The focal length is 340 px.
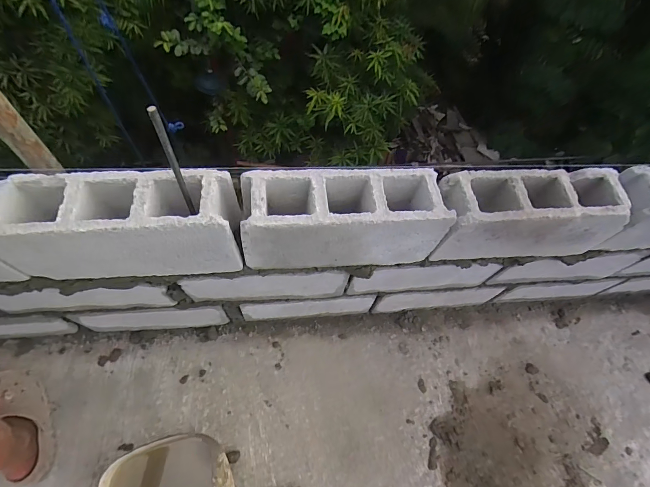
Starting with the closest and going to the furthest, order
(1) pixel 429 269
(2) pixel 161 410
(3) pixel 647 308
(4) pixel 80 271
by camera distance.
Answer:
(4) pixel 80 271, (1) pixel 429 269, (2) pixel 161 410, (3) pixel 647 308

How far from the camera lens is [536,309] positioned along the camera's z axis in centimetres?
119.5

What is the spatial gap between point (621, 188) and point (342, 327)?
2.615 ft

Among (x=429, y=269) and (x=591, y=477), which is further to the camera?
(x=591, y=477)

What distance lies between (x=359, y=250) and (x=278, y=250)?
0.165 m

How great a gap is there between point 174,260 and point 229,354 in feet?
1.661

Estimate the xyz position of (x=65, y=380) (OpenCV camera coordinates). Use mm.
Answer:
(-738, 391, 975)

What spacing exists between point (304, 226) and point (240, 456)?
28.90 inches

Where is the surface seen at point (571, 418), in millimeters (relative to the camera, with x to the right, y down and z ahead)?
(756, 538, 1054)

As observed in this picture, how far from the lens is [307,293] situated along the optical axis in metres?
0.895

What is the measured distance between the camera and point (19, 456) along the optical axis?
0.821 metres

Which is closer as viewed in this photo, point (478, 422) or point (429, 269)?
point (429, 269)

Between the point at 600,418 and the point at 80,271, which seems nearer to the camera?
the point at 80,271

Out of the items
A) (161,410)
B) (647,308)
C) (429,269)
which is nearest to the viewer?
(429,269)

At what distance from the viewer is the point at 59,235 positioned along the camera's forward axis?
1.777 ft

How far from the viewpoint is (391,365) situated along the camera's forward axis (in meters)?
1.085

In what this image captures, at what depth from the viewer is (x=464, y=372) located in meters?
1.091

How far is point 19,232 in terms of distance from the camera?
530mm

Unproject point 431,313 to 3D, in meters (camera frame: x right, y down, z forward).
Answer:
(0.361, 0.237, 1.164)

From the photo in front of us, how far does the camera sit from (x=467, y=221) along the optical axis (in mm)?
646

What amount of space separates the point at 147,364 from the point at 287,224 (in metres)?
0.741

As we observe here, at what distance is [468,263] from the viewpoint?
813mm

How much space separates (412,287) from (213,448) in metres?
0.646
